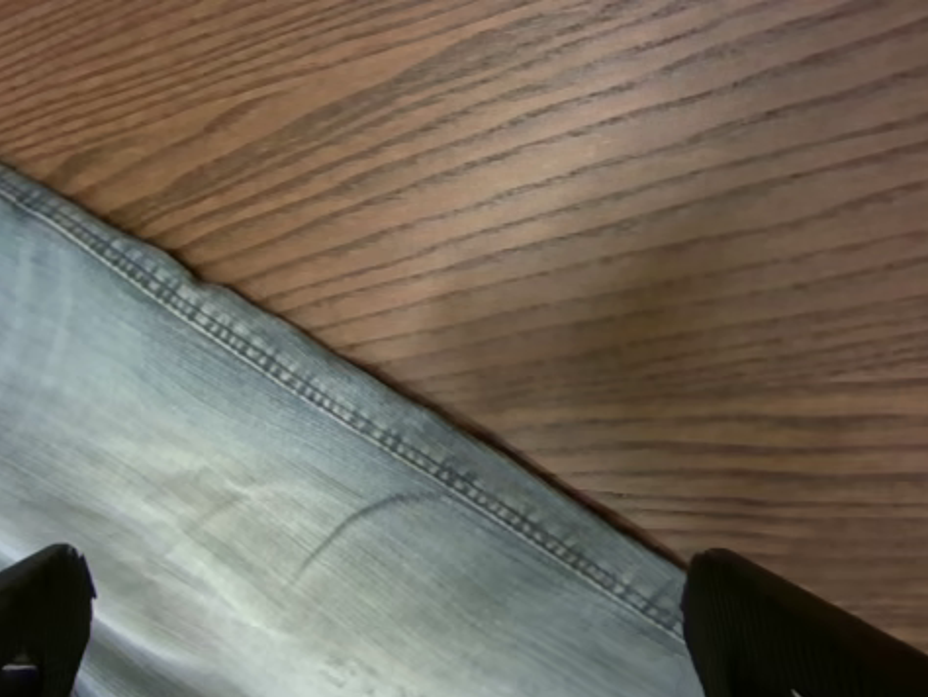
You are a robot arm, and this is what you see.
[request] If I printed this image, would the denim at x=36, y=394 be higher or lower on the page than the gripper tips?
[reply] Higher
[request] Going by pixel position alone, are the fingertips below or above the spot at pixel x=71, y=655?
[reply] Above
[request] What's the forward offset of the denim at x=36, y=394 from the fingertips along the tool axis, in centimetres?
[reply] 17.4 cm
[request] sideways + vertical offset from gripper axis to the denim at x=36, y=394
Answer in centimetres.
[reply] Left by 15.6 cm, down by 6.3 cm
